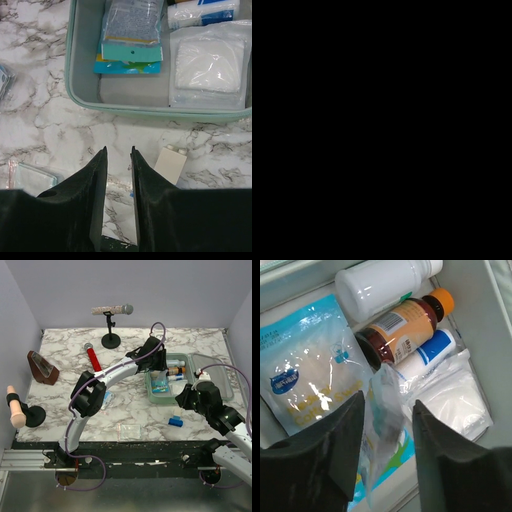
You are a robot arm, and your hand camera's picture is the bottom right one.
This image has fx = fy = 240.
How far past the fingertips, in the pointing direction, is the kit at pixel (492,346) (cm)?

10.0cm

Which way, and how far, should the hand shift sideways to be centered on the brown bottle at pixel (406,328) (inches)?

right by 0.6in

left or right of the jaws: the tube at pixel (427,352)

right

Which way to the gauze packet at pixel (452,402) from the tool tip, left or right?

right

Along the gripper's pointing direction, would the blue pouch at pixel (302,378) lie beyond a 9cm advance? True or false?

false

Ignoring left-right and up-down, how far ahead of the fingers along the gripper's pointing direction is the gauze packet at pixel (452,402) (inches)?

2.5in

